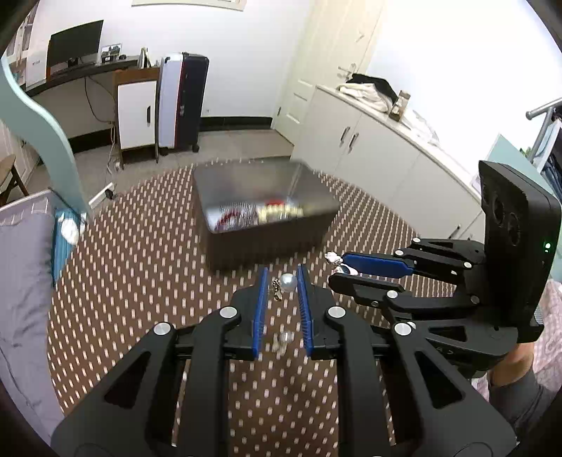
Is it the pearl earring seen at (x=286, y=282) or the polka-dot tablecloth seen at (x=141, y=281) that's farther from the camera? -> the polka-dot tablecloth
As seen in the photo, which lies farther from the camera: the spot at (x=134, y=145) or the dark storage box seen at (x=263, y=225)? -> the spot at (x=134, y=145)
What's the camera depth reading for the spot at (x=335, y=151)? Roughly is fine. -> 118 centimeters
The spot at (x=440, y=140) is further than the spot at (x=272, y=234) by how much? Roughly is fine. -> 83 centimeters
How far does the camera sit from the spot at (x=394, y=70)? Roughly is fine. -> 111 centimeters
